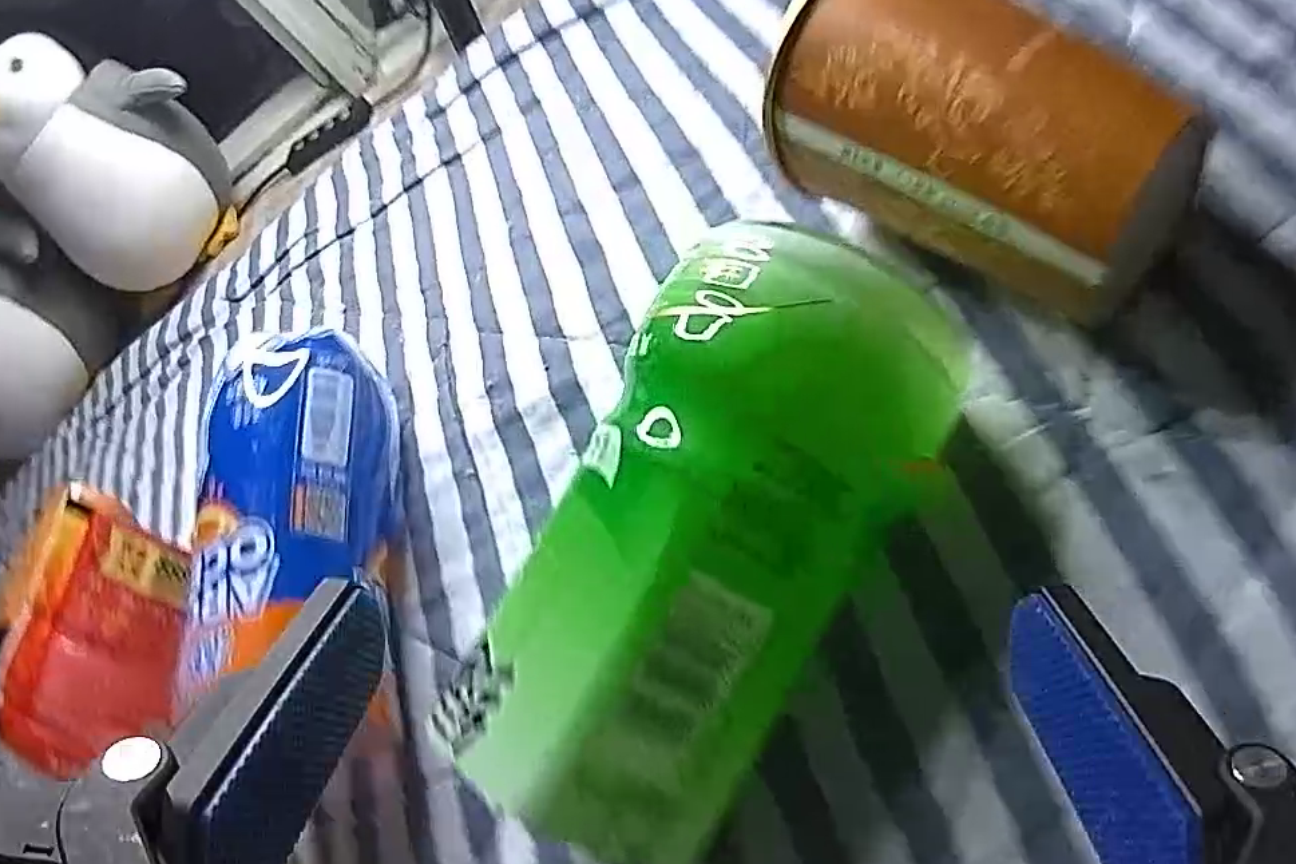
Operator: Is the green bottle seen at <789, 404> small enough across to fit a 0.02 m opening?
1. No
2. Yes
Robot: 1. No
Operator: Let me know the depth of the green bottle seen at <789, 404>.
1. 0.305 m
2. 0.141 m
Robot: 2. 0.141 m
